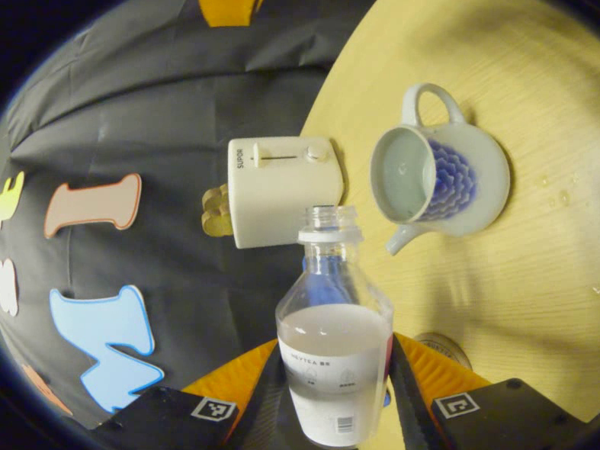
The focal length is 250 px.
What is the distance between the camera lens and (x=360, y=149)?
340mm

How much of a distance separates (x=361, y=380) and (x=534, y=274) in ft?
0.490

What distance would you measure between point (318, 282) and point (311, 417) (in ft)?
0.310

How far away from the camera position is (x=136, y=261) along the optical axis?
1.314 feet

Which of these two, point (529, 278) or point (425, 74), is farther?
point (425, 74)

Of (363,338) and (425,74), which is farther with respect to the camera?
(425,74)

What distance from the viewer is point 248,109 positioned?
554 mm

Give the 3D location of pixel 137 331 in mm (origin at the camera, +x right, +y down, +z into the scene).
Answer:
(-323, 221, 350)

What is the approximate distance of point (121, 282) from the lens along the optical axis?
14.97 inches

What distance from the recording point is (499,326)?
0.439ft

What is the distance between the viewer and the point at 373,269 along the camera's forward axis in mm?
321

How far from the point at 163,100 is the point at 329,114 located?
0.461 metres

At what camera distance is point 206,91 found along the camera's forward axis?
1.749 feet

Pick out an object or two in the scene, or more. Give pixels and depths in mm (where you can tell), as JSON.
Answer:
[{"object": "counter", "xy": [566, 261]}, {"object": "round brownish disc", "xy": [444, 346], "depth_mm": 177}, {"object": "water bottle", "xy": [335, 338]}, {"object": "teapot", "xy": [440, 178]}, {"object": "toaster", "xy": [283, 191], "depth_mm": 328}]

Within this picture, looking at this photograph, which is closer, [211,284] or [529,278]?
[529,278]

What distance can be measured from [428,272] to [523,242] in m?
0.113

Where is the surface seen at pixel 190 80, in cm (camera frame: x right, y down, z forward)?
(-32.1, -46.2, 52.2)

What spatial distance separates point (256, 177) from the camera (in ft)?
1.050
